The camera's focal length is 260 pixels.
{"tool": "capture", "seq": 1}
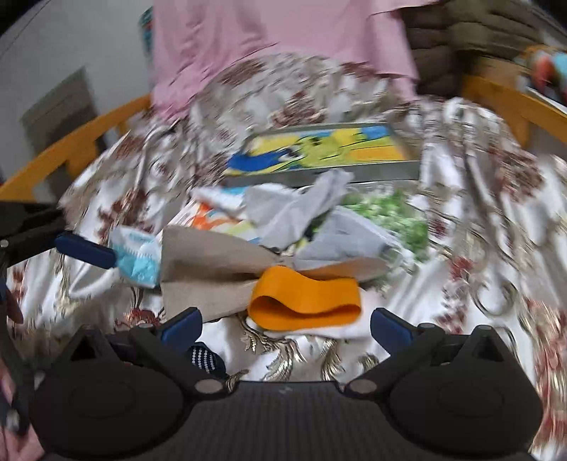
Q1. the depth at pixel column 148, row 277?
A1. 0.247 m

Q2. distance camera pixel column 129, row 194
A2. 0.382 m

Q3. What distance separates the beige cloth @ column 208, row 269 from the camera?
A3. 0.243 m

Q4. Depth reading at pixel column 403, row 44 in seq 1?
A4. 0.587 m

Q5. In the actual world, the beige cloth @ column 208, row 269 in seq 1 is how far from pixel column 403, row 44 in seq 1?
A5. 0.867 m

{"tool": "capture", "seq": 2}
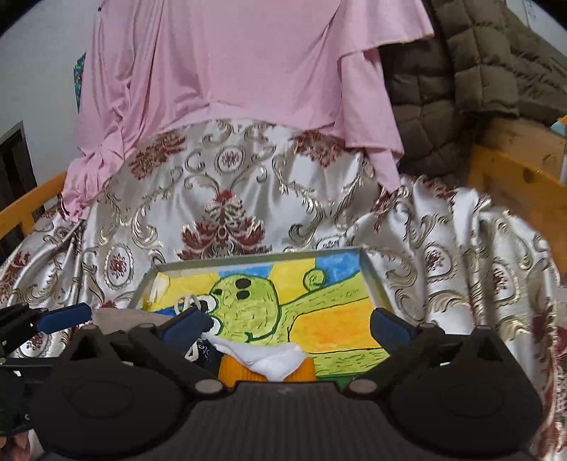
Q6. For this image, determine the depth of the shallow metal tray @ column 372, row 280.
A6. 0.351 m

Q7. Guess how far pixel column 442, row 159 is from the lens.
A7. 0.477 m

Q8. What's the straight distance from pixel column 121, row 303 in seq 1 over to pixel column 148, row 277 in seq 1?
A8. 0.043 m

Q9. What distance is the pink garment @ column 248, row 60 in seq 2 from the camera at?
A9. 0.682 m

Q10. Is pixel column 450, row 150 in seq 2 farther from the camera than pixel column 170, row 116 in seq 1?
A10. no

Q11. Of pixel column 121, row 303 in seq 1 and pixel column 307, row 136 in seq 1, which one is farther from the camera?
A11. pixel column 307, row 136 in seq 1

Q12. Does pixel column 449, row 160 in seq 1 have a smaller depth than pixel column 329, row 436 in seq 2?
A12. no

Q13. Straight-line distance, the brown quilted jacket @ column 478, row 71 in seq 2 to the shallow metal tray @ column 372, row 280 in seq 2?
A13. 0.429 m

